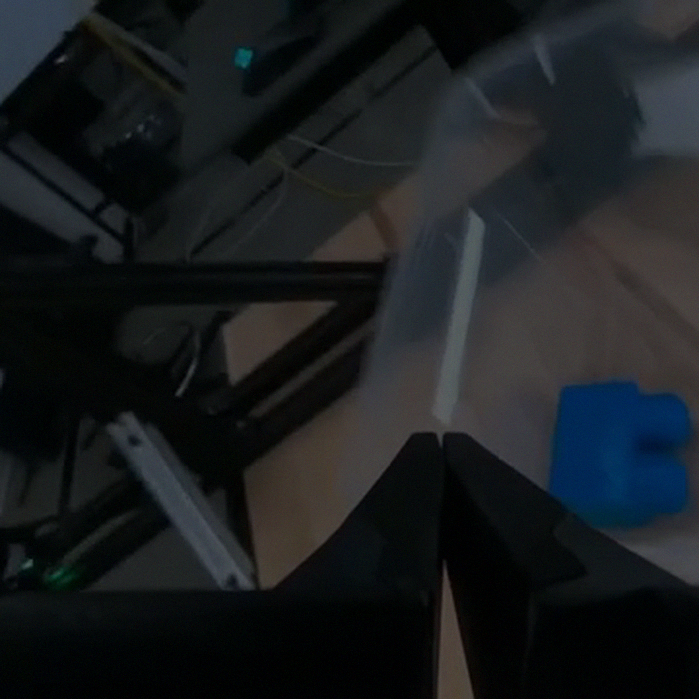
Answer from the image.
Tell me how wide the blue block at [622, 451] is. approx. 5.9 centimeters
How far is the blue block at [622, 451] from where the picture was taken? approx. 29.3 centimeters
